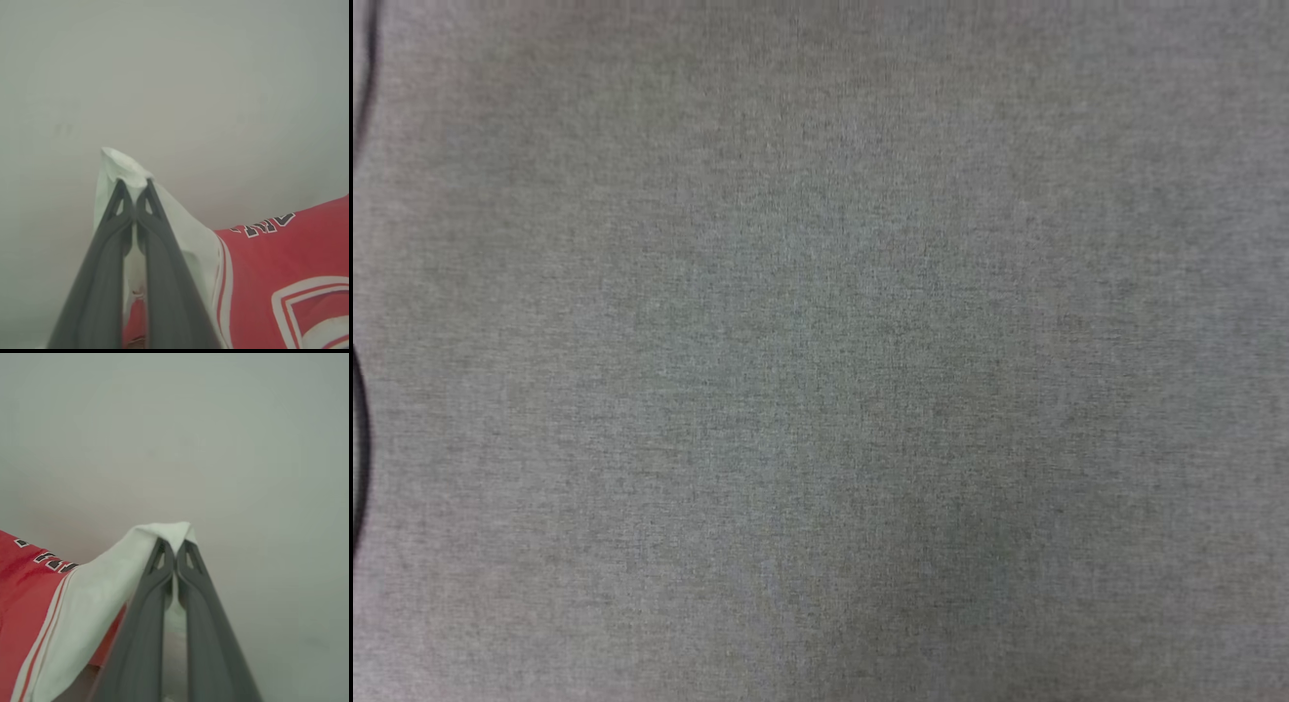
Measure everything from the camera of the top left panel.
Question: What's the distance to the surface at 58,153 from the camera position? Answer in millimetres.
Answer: 299

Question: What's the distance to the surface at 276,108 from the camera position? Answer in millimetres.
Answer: 403

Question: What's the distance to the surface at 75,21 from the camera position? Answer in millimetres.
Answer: 244

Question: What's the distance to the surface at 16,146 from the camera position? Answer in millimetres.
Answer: 275

